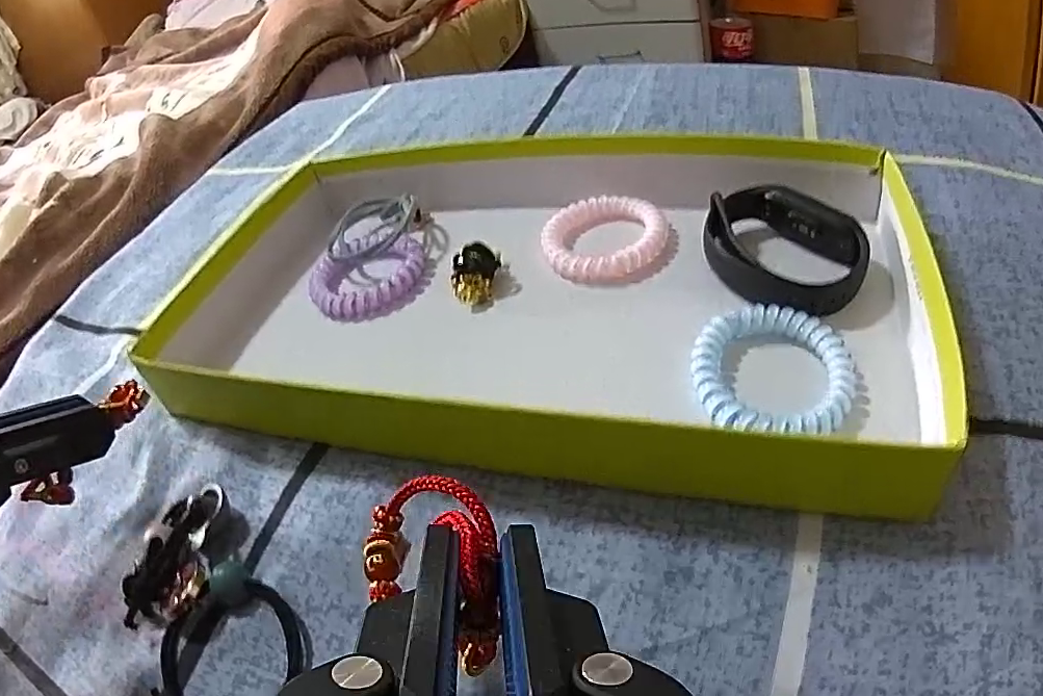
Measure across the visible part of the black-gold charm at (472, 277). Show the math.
True size ≈ 2.4 cm
Opposite edges: (465, 303), (484, 243)
Size in pixels = sqrt((484 - 465)^2 + (303 - 243)^2) = 63 px
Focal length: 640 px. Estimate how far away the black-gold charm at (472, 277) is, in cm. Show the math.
Depth = focal length * true size / size in pixels = 640 * 2.4 / 63 = 24.4 cm
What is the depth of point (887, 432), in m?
0.155
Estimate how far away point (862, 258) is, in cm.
18.8
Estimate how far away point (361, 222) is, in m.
0.316
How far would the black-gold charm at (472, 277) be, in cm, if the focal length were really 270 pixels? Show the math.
Depth = focal length * true size / size in pixels = 270 * 2.4 / 63 = 10.3 cm
